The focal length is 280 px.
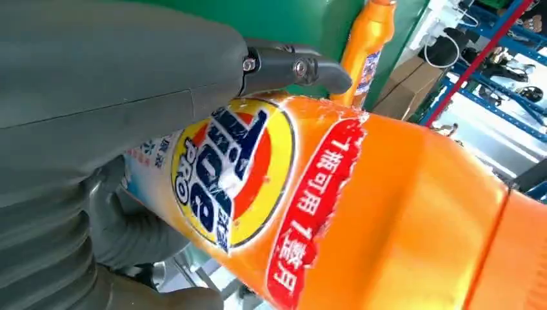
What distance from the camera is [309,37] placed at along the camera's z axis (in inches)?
17.26

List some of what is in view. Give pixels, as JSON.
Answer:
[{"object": "label", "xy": [231, 174]}]

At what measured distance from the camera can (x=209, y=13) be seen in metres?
0.285
